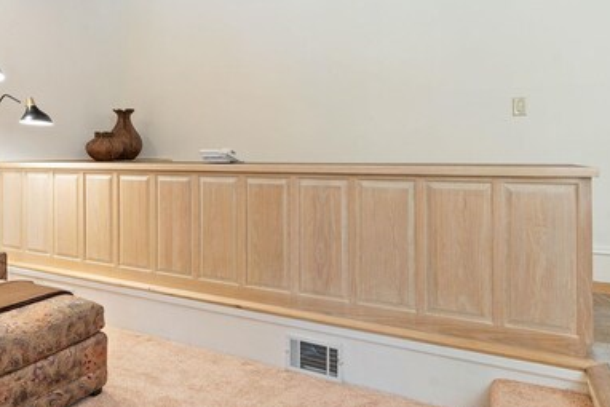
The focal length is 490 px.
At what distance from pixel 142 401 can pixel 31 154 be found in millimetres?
2463

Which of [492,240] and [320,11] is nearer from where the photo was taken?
[492,240]

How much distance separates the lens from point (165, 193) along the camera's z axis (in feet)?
9.94

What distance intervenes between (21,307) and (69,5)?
3.00m

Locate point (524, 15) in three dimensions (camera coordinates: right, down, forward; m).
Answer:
(1.39, -1.22, 3.35)

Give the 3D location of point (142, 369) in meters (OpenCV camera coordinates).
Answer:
(-0.88, 0.89, 2.62)

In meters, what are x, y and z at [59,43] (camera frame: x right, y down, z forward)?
(-2.12, -1.38, 3.89)

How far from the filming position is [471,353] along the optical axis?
7.95 ft

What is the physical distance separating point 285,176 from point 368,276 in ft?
2.22

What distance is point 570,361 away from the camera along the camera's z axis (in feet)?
7.56

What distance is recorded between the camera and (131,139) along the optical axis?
4.06 meters

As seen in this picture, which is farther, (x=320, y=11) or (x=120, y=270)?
(x=320, y=11)

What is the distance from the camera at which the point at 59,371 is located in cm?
207

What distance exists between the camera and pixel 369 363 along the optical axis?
261cm

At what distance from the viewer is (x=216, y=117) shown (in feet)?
13.9

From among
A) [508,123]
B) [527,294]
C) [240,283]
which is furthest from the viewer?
[508,123]

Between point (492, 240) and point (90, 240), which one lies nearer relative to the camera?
point (492, 240)

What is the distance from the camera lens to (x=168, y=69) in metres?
4.37

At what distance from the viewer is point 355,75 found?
376 centimetres

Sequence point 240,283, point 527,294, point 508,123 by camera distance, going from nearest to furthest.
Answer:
1. point 527,294
2. point 240,283
3. point 508,123

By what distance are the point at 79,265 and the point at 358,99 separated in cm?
238

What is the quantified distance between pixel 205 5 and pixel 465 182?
2.90m

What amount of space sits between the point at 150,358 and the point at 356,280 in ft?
4.06
